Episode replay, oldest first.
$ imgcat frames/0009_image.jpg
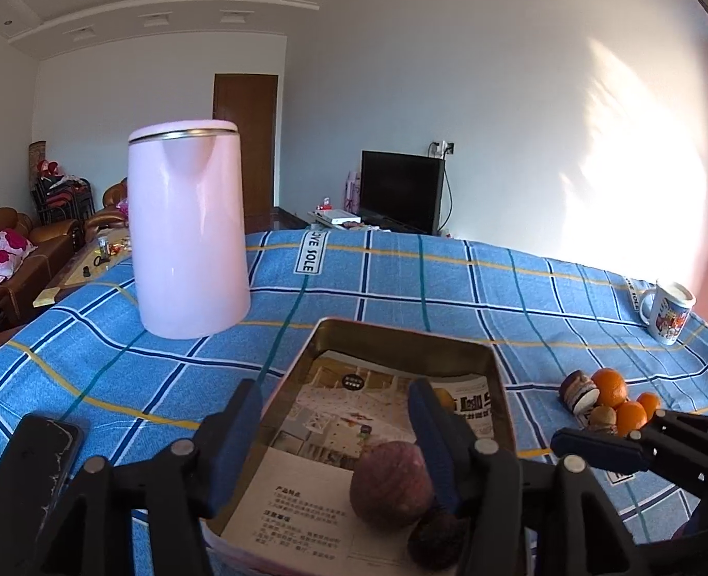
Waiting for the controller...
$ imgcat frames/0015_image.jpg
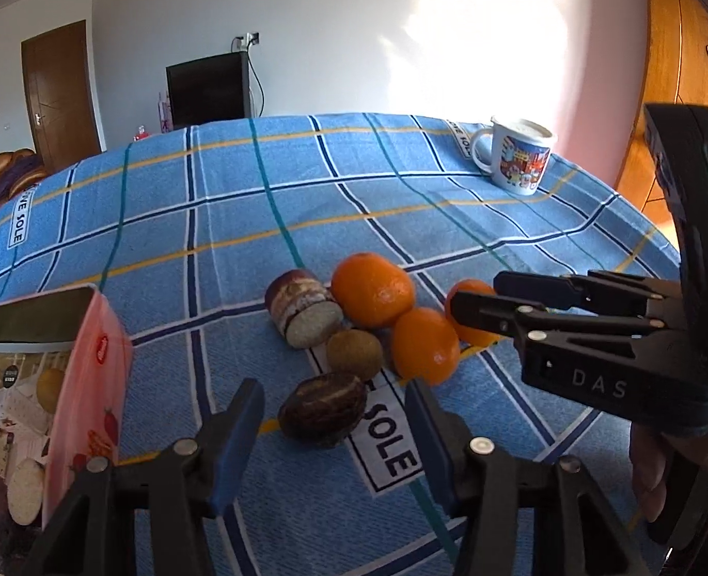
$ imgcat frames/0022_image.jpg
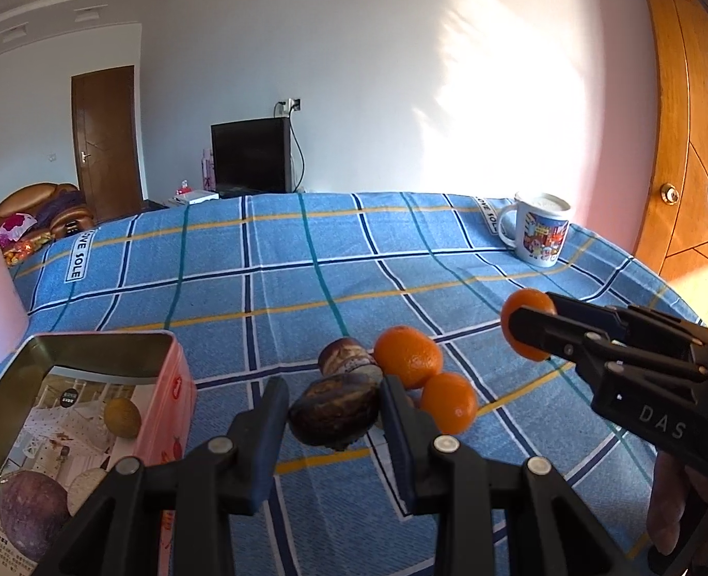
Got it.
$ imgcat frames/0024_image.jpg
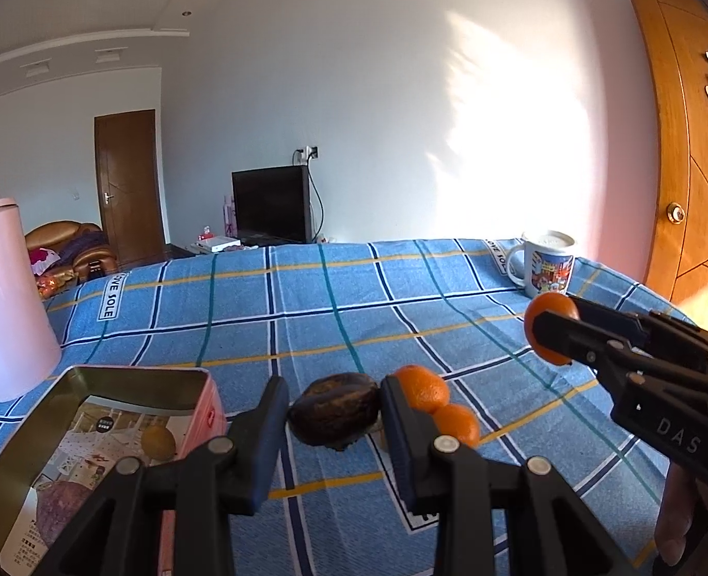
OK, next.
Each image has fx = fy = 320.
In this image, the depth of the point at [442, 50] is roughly 1.02m.
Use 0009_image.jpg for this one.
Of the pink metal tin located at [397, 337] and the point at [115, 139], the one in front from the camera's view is the pink metal tin located at [397, 337].
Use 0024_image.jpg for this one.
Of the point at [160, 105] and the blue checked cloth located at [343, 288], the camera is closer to the blue checked cloth located at [343, 288].
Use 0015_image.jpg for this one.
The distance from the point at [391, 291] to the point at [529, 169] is 0.34m.
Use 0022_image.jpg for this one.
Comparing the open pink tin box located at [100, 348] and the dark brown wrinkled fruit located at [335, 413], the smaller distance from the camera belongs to the dark brown wrinkled fruit.
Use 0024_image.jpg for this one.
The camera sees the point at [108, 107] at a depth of 2.60m.
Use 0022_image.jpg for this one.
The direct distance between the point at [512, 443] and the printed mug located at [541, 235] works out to 0.33m.
